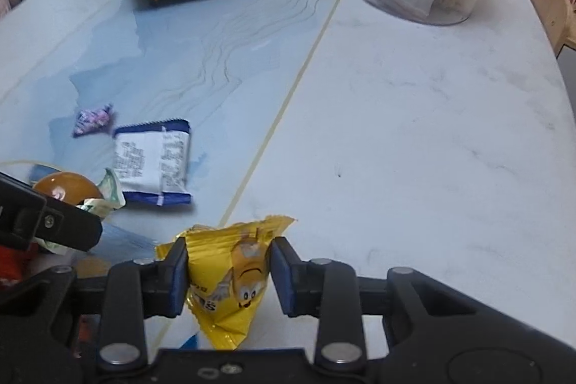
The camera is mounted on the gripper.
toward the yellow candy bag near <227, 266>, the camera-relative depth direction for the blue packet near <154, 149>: closer
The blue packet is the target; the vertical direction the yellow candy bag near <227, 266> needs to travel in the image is up.
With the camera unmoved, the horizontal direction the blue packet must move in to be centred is right.
